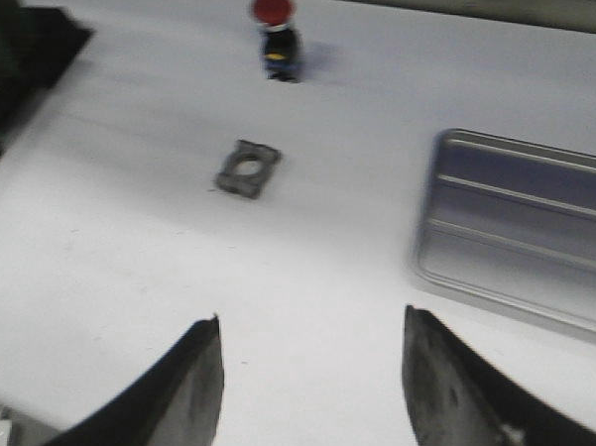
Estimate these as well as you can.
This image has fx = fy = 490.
Query: Please tell me the depth of the point at x=168, y=136 as seen from the camera.
1. 46.5 cm
2. 73.1 cm
3. 114.7 cm
Result: 1. 46.5 cm
Query: Ranking the point at x=291, y=365 and the point at x=335, y=24 by distance from the camera, which comes out farther?
1. the point at x=291, y=365
2. the point at x=335, y=24
Result: 2. the point at x=335, y=24
Query: Depth estimate for the point at x=233, y=128, please.
1. 69.0 cm
2. 46.1 cm
3. 154.6 cm
4. 103.3 cm
Result: 2. 46.1 cm
Query: Of the point at x=98, y=157 and the point at x=579, y=444, which lies nearer to the camera?
1. the point at x=98, y=157
2. the point at x=579, y=444
Result: 2. the point at x=579, y=444
Query: How far from the point at x=579, y=444 is the point at x=98, y=157?
1. 46.6 cm
2. 82.0 cm
Result: 1. 46.6 cm
Query: Please tell me the depth of the point at x=265, y=60 as seen from the camera.
1. 84.0 cm
2. 46.4 cm
Result: 2. 46.4 cm
